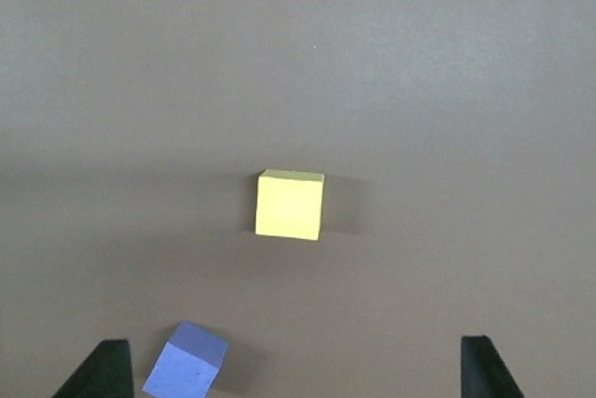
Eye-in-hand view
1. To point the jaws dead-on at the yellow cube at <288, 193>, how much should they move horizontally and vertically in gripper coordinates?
0.031 m left and 0.037 m down
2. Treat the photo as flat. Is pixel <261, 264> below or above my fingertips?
above
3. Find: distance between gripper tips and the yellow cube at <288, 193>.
0.394 m
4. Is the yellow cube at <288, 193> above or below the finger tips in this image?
above
